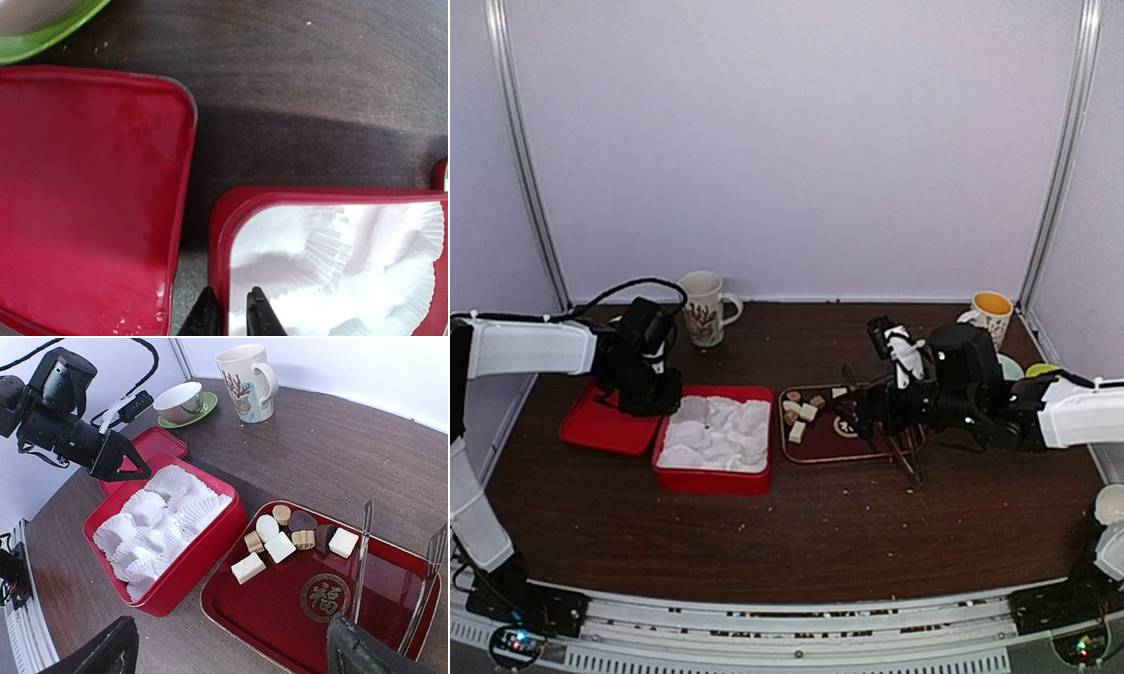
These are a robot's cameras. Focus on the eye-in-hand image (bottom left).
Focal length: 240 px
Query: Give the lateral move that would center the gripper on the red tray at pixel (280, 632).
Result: Right: 5.3 cm
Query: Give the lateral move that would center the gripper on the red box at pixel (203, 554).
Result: Left: 2.9 cm
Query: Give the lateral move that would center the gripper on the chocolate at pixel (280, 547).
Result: Right: 5.7 cm
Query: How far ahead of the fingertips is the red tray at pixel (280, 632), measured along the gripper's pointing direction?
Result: ~8.5 cm
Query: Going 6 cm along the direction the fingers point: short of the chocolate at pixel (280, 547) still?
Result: Yes
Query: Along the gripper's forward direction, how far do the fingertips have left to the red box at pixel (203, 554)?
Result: ~15.8 cm
